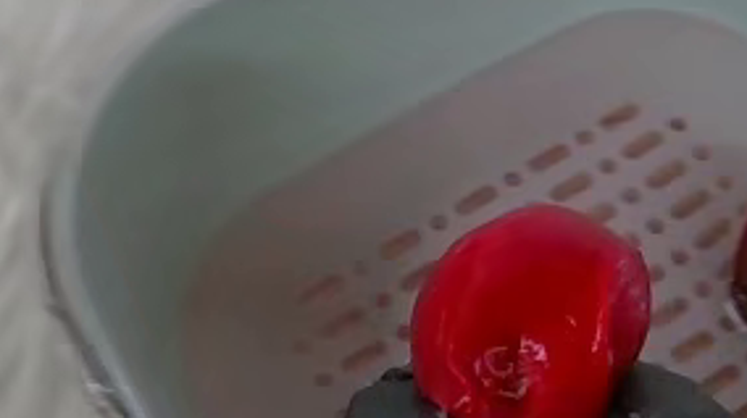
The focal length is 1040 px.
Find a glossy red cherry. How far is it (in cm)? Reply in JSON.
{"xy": [530, 343], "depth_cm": 8.2}
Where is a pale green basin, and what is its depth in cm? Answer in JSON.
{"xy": [340, 93], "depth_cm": 18.5}
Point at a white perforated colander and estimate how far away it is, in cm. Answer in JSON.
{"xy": [682, 159], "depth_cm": 20.0}
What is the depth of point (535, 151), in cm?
20.1
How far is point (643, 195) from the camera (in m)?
0.20
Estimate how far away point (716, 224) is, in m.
0.20
